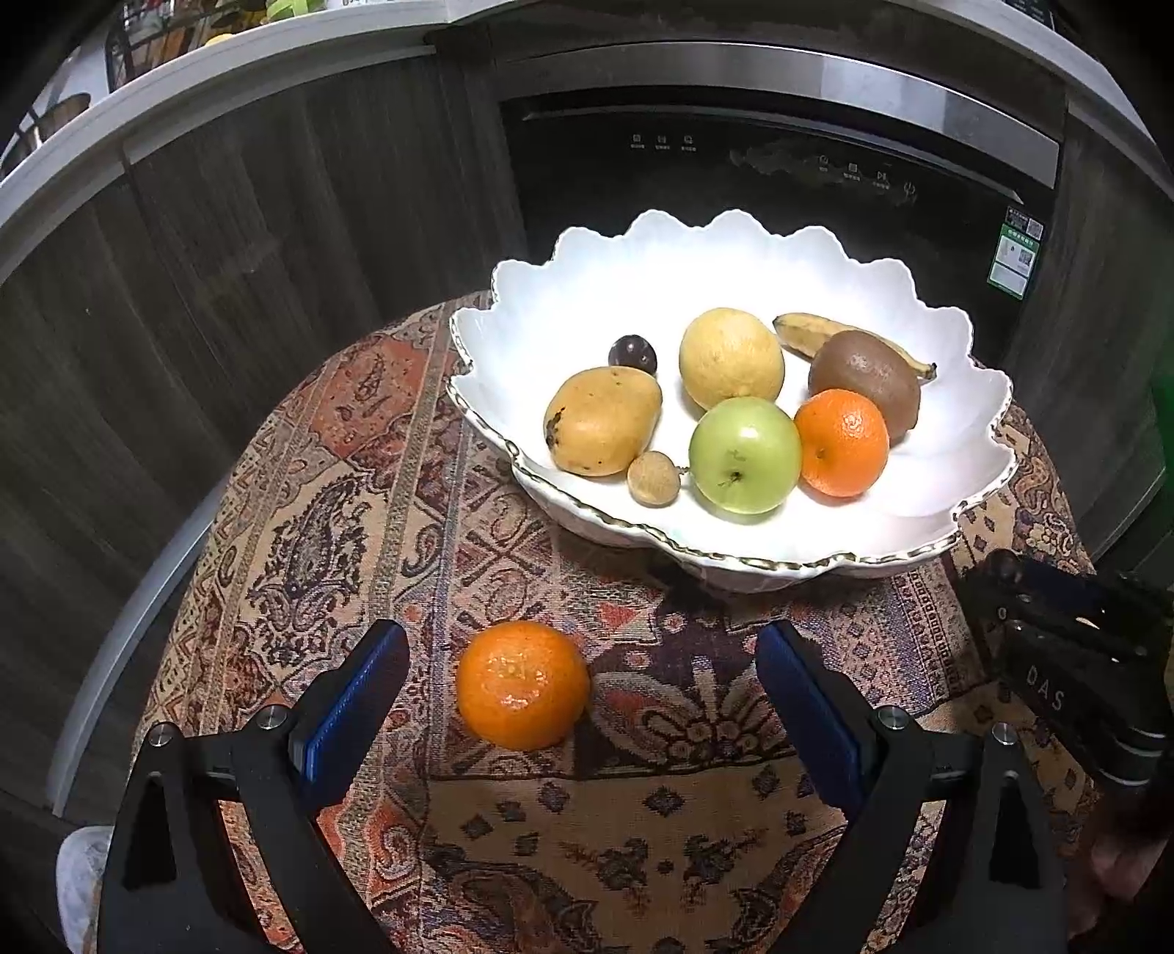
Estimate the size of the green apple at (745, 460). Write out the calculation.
True size ≈ 4.9 cm
Endpoints: (745, 395), (745, 516)
Apparent size = 516 - 395 = 121 px
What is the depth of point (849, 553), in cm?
11.6
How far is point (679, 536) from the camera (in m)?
0.184
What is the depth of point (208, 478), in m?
0.325
